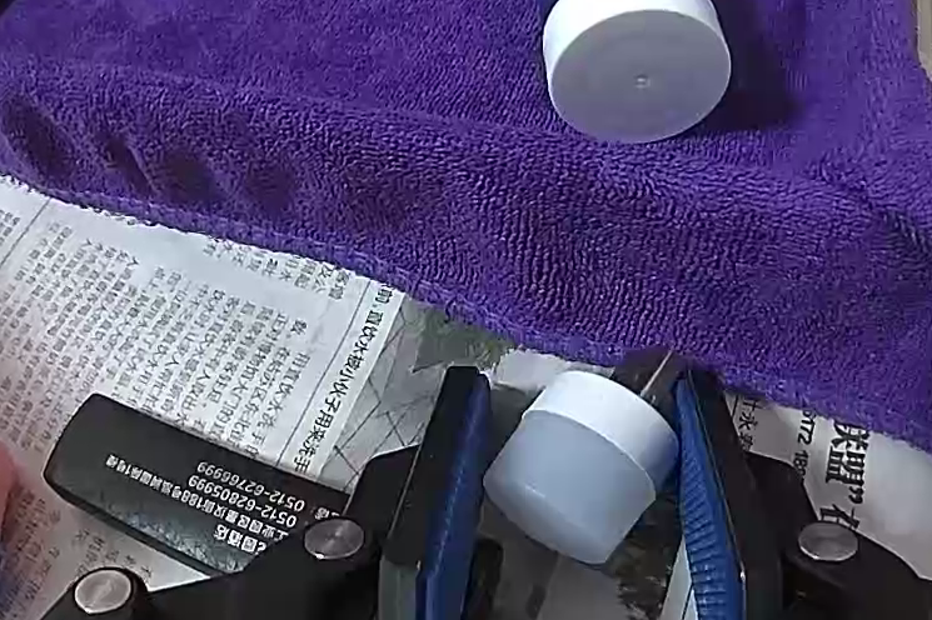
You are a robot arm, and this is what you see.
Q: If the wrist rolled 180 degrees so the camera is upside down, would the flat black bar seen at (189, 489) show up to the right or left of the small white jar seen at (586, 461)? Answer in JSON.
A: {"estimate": "right"}
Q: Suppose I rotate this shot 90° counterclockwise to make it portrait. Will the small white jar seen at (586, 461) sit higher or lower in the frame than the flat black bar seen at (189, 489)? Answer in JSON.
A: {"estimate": "higher"}
